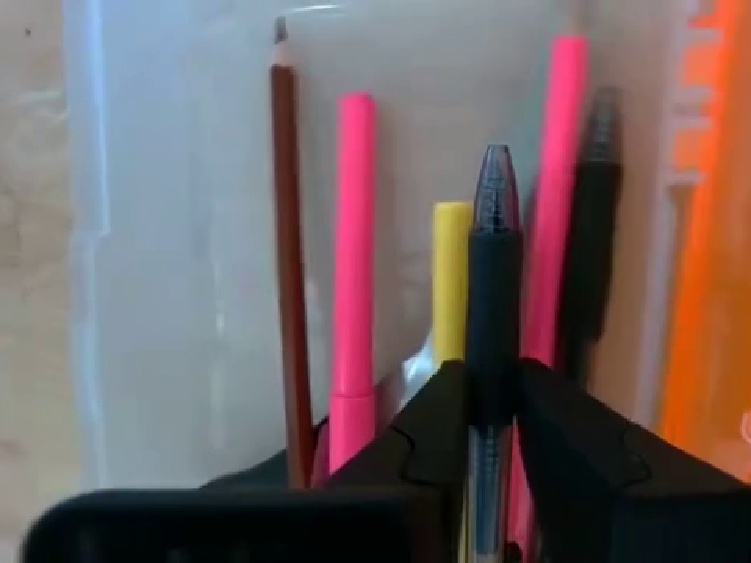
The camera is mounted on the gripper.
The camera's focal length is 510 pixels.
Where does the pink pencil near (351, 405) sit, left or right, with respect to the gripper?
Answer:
left
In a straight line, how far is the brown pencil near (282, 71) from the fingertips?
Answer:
about 10.3cm
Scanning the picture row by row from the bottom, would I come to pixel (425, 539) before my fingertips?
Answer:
yes
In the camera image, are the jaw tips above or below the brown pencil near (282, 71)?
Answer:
below
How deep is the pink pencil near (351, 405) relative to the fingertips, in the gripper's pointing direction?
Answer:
about 1.7cm
